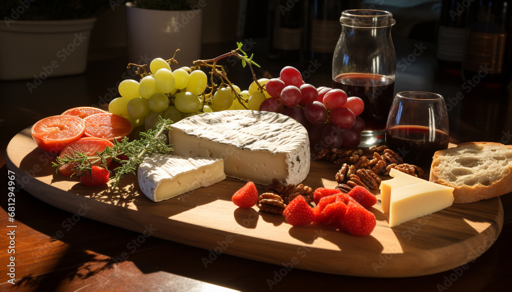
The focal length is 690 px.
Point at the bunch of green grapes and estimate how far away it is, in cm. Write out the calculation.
Pixel: (177, 96)
Edge pixels: (110, 102), (267, 94)
Size in pixels = sqrt((267 - 110)^2 + (102 - 94)^2) = 157 px
Actual size ≈ 18.0 cm
Depth = focal length * actual size / size in pixels = 690 * 18.0 / 157 = 79.1 cm
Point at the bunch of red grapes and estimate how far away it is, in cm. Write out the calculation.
Pixel: (317, 110)
Edge pixels: (267, 82), (360, 135)
Size in pixels = sqrt((360 - 267)^2 + (135 - 82)^2) = 107 px
Actual size ≈ 12.0 cm
Depth = focal length * actual size / size in pixels = 690 * 12.0 / 107 = 77.4 cm
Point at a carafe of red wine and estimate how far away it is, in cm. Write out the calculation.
Pixel: (367, 67)
Edge pixels: (362, 9), (374, 144)
Size in pixels = sqrt((374 - 362)^2 + (144 - 9)^2) = 136 px
Actual size ≈ 15.4 cm
Depth = focal length * actual size / size in pixels = 690 * 15.4 / 136 = 78.1 cm
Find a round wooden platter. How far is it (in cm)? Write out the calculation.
Pixel: (267, 231)
Edge pixels: (20, 185), (486, 249)
Size in pixels = sqrt((486 - 20)^2 + (249 - 185)^2) = 470 px
Actual size ≈ 41.7 cm
Depth = focal length * actual size / size in pixels = 690 * 41.7 / 470 = 61.2 cm
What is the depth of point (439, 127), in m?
0.728
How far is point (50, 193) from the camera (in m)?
0.659
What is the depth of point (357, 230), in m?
0.593
